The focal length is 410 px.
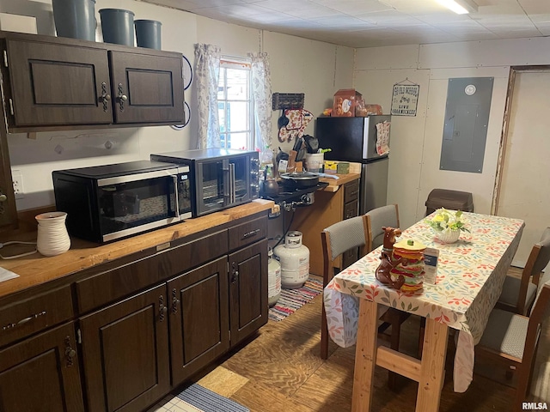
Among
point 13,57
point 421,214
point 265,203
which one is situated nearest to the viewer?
point 13,57

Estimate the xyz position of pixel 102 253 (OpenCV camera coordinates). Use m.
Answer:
(-0.74, 0.20, 1.77)

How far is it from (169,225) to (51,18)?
1185 mm

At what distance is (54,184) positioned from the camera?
6.59 feet

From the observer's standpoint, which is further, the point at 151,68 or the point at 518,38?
the point at 518,38

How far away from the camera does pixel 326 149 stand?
4.21 meters

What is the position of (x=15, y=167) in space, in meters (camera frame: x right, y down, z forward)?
(-1.27, -0.19, 2.03)

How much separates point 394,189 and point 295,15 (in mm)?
2642

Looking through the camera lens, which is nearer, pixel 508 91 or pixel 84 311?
pixel 84 311

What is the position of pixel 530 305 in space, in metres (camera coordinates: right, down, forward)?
(1.53, 0.60, 2.48)

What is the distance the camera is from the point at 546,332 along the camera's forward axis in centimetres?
301

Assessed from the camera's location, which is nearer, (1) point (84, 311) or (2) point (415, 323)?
(1) point (84, 311)

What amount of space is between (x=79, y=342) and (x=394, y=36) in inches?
146

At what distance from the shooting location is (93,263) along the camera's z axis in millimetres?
1726

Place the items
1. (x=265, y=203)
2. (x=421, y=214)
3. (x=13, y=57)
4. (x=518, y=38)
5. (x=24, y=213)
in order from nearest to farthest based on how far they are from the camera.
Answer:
(x=13, y=57)
(x=24, y=213)
(x=265, y=203)
(x=518, y=38)
(x=421, y=214)

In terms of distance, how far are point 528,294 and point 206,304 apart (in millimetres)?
1944

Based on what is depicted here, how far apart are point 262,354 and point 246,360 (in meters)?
0.12

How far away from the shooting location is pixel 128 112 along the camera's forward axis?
2.13m

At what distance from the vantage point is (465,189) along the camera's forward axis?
177 inches

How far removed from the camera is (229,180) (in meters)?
2.46

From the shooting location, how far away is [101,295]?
178cm

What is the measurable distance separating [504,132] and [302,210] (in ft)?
7.31

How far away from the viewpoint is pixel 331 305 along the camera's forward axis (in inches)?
81.2
